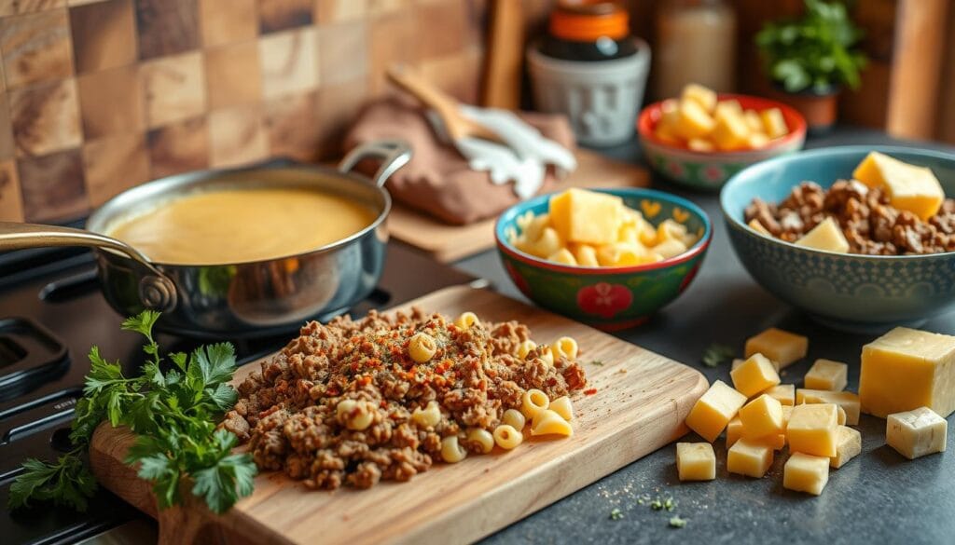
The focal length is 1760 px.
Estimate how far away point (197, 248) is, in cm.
122.7
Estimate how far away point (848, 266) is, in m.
1.20
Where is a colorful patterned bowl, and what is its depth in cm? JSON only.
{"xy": [607, 283], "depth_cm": 122.8}
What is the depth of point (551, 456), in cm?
106.8
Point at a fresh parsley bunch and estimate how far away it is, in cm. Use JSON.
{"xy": [157, 429], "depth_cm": 106.4}
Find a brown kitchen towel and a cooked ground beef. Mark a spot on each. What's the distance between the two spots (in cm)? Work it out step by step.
Brown kitchen towel: pixel (444, 163), depth ≈ 151.1 cm
Cooked ground beef: pixel (385, 394), depth ≈ 107.4 cm
Offset in the image plane ≈ 17.0 cm
Depth offset = 151.1 - 107.4 = 43.7 cm
Distance = sqrt(offset in the image plane^2 + depth offset^2) = sqrt(17.0^2 + 43.7^2) = 46.9 cm
